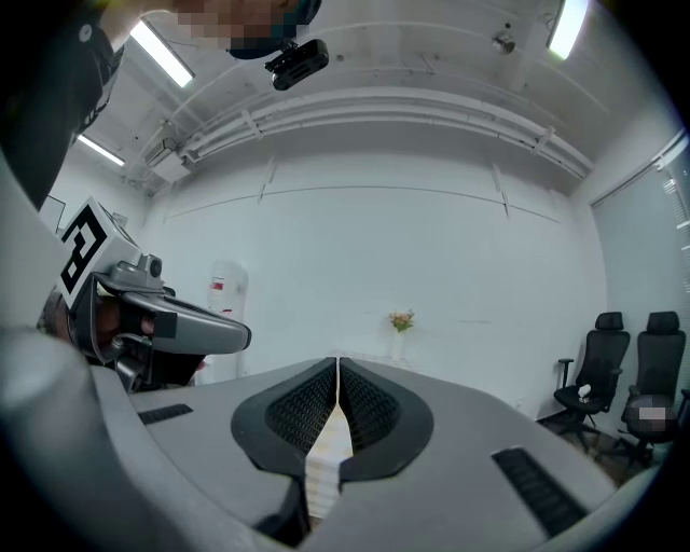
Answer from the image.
- point column 283, row 249 camera distance: 1.34 meters
- point column 300, row 129 camera range: 1.64 meters
- point column 306, row 152 depth estimate: 1.51 meters
- depth diff point column 258, row 173 - point column 245, row 292: 0.26 meters
- closest to lens, point column 389, row 337 or point column 340, row 179: point column 389, row 337
- point column 245, row 292 to point column 306, row 152 dist: 1.59 meters
